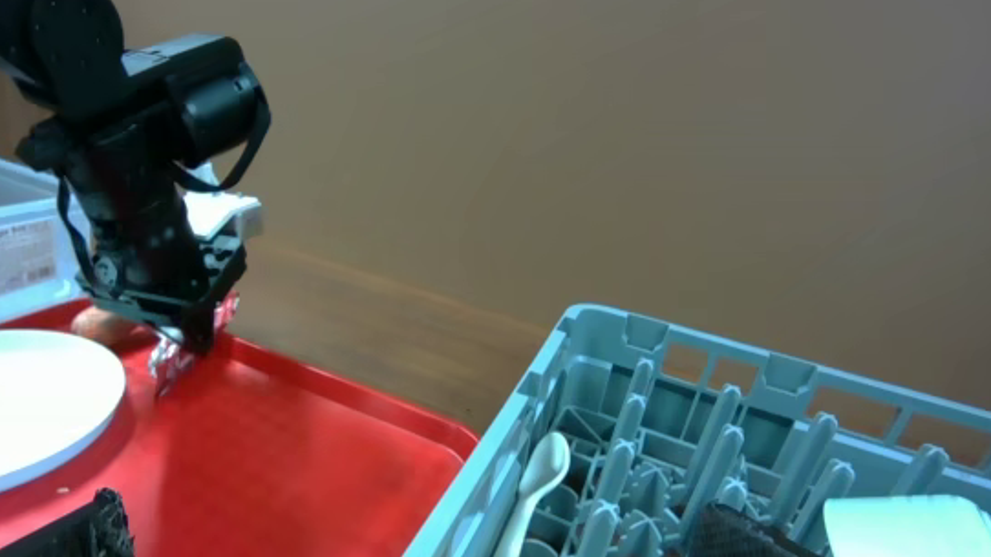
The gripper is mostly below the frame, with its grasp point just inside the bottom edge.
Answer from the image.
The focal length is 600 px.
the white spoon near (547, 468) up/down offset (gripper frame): down 157 millimeters
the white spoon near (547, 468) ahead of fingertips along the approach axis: 208 millimeters
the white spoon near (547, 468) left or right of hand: right
